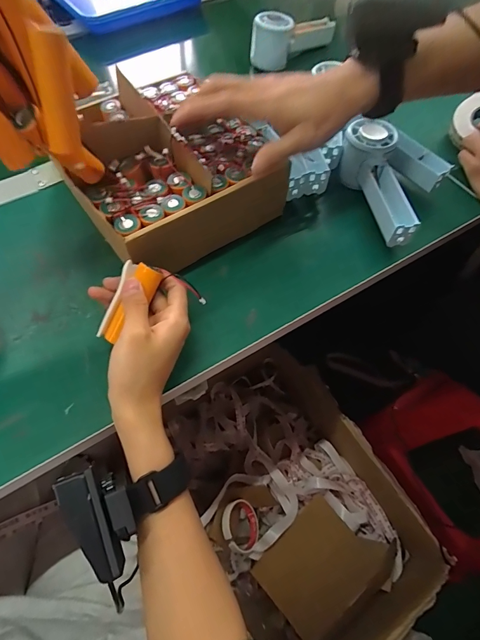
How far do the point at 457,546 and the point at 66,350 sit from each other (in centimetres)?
81.5

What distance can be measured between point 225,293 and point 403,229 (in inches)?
7.50

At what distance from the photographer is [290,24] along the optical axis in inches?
21.16

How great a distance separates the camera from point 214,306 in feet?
1.174

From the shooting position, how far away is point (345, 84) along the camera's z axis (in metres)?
0.308

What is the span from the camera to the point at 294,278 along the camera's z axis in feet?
1.233

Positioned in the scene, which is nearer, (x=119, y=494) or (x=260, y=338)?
(x=119, y=494)

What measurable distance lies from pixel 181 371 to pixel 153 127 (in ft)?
0.761

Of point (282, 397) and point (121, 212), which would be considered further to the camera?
point (282, 397)

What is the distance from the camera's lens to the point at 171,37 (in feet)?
2.146

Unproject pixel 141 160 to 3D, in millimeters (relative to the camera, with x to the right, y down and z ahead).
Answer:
(-92, -149, 338)

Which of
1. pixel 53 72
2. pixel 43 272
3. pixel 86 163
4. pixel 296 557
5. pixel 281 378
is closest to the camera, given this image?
pixel 53 72

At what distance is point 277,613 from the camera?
70.4cm

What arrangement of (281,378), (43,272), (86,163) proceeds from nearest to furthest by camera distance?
(86,163) → (43,272) → (281,378)

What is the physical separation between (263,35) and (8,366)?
580 millimetres

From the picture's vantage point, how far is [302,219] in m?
0.418

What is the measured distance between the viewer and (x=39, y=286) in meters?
0.369

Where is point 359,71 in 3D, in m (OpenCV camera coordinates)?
(0.103, -0.213, 0.311)

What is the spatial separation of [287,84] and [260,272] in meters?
0.167

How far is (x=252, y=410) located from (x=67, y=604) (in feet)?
1.574

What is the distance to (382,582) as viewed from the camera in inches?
26.10

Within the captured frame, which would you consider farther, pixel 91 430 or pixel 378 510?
pixel 378 510

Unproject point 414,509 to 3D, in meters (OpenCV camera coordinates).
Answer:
(0.298, 0.324, 0.621)
